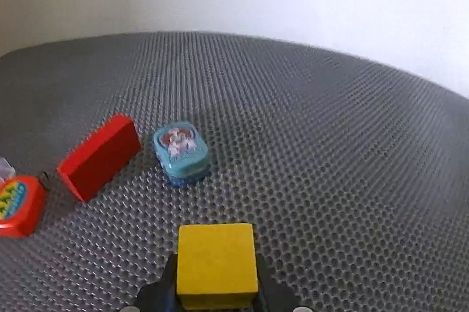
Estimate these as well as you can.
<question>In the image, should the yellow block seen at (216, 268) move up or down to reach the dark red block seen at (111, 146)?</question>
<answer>up</answer>
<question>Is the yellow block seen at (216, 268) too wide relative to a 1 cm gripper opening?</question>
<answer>yes</answer>
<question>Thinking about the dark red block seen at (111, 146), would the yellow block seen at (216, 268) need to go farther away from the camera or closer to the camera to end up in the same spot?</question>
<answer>farther</answer>
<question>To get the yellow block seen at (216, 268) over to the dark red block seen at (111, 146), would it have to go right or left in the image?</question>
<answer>left</answer>
